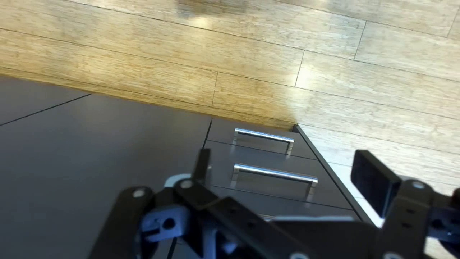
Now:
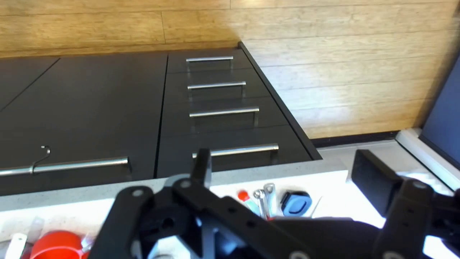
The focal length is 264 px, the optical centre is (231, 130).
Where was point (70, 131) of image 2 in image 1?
[40, 191]
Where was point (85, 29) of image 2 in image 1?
[131, 72]
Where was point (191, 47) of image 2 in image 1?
[239, 118]
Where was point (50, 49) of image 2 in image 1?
[86, 83]
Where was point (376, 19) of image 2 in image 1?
out of view
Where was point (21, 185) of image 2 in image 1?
out of view
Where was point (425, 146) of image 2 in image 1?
out of view
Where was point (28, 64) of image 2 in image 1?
[54, 91]
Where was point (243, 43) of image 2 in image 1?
[300, 127]
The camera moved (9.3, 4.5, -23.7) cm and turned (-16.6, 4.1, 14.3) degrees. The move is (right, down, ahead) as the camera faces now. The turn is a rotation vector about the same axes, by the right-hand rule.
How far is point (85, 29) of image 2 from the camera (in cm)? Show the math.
Same point in image 1: (131, 72)
Lens distortion: small
Without the rotation = (131, 72) rotated by (16.6, -4.1, -14.3) degrees = (74, 15)
Shift in y = 15 - 29 = -14 px
Pixels from centre = 15 - 130 = -115 px
Depth = (focal length · move down - pixels from centre · move ahead) / shift = (264 · 4.5 - (-115) · (-23.7)) / (-14) = (1188 - 2725.5) / (-14) = -1537.5 / (-14) = 109.8 cm
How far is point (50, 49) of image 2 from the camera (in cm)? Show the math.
Same point in image 1: (86, 83)
Lens distortion: small
Without the rotation = (86, 83) rotated by (16.6, -4.1, -14.3) degrees = (29, 41)
Shift in x = 29 - 50 = -21 px
Pixels from centre = 29 - 231 = -202 px
Depth = (focal length · move right - pixels from centre · move ahead) / shift = (264 · 9.3 - (-202) · (-23.7)) / (-21) = (2455.2 - 4787.4) / (-21) = -2332.2 / (-21) = 111.1 cm
